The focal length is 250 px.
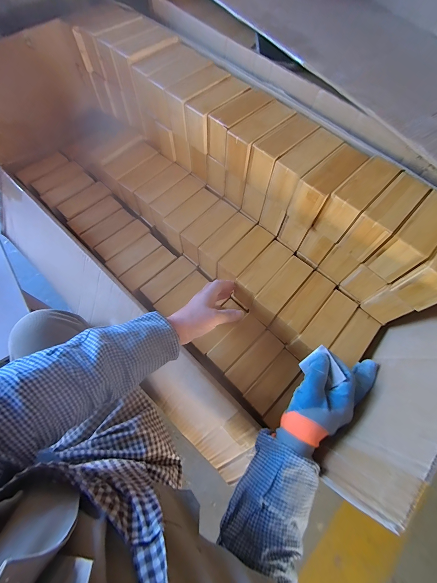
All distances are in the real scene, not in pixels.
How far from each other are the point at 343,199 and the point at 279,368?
1.027 feet

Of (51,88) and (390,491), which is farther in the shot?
(51,88)

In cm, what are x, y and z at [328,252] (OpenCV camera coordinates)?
(19.4, -7.0, 44.9)

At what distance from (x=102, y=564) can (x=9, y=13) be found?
1.021 m

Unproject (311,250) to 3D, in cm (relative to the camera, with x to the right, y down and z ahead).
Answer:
(17.4, -7.7, 47.6)

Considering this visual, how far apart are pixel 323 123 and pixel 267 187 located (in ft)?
0.483

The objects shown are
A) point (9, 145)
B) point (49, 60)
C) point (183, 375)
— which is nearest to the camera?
point (183, 375)

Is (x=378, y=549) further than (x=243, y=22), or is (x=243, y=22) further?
(x=378, y=549)

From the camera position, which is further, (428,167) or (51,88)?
(51,88)

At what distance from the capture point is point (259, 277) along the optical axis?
484 millimetres

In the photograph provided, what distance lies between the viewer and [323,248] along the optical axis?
17.77 inches

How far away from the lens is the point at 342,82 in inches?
16.51

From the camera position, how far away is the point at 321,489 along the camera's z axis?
850mm

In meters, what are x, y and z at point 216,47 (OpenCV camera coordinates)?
(-0.004, -0.480, 0.501)

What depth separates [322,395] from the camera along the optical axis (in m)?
0.346

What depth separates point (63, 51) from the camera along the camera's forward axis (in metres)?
0.552

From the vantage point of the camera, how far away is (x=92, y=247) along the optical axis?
583 millimetres

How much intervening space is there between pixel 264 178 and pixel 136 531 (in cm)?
48.6

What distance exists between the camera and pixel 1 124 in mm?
579

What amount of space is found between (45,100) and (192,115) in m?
0.414

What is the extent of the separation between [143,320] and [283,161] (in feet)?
1.067

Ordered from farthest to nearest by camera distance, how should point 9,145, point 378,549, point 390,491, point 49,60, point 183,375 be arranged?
point 378,549 → point 9,145 → point 49,60 → point 183,375 → point 390,491

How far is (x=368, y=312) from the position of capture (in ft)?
1.473
